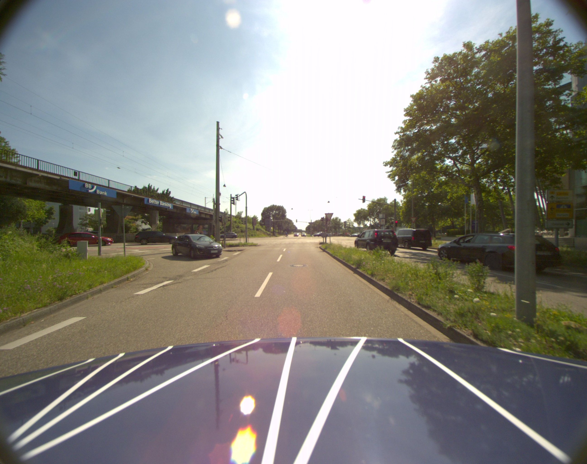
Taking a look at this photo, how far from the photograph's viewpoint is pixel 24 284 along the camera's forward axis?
475 cm

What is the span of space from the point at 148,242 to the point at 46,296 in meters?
22.7

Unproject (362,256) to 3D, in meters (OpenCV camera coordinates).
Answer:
(3.44, 1.12, 10.43)

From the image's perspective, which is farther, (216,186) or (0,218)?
(0,218)

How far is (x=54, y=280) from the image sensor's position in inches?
233

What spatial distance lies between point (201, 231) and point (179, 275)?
47.6 meters

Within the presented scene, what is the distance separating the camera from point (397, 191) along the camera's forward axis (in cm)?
2075

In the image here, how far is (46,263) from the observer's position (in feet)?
26.9

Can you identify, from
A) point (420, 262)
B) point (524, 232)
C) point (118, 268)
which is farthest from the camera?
point (420, 262)

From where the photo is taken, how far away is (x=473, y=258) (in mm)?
9049

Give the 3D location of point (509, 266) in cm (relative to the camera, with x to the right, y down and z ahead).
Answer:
(789, 118, 758)

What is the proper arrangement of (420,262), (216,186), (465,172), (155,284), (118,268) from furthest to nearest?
(216,186), (465,172), (420,262), (118,268), (155,284)

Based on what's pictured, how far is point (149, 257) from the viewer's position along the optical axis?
14024mm

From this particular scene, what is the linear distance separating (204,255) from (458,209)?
52.2 metres

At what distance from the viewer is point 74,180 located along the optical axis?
819 inches

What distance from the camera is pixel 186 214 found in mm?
48443

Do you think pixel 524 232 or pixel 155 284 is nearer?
pixel 524 232

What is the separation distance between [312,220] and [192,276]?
6880 centimetres

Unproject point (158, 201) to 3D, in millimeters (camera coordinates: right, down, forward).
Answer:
(-20877, -4945, 31646)

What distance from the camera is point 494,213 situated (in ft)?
225

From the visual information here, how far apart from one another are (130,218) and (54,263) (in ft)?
168

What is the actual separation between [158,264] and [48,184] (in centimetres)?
1781

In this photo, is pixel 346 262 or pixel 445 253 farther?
pixel 445 253
